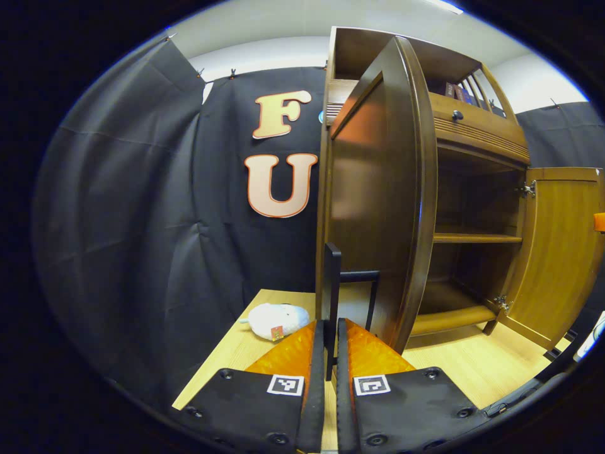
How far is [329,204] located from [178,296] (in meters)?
0.81

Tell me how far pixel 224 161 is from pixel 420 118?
99.8cm

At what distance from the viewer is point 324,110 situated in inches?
13.16

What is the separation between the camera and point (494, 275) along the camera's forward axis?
408 millimetres

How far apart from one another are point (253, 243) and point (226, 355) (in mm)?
610

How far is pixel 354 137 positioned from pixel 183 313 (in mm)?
979

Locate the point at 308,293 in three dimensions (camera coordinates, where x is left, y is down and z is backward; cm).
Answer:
(-2.3, 37.1, -94.3)

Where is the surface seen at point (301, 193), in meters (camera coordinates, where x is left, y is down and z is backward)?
(0.006, -0.159, -0.843)

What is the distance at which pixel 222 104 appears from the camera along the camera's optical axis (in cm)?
86.4

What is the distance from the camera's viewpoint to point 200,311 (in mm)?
811

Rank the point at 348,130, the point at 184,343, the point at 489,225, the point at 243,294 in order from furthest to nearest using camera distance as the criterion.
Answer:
the point at 243,294, the point at 184,343, the point at 489,225, the point at 348,130

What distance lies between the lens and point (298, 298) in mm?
886

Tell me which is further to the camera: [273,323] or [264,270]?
[264,270]

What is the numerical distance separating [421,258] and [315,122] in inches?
36.05

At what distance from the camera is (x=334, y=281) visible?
11.7cm

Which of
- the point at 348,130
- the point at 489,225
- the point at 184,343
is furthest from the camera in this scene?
the point at 184,343

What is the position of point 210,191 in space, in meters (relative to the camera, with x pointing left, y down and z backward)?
(0.444, -0.192, -0.887)

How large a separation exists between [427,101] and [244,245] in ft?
3.17

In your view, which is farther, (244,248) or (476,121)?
(244,248)

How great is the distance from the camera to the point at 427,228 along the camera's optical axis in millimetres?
97

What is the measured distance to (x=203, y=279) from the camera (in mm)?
854

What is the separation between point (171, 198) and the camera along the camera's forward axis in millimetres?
731

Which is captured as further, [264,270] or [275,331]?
[264,270]
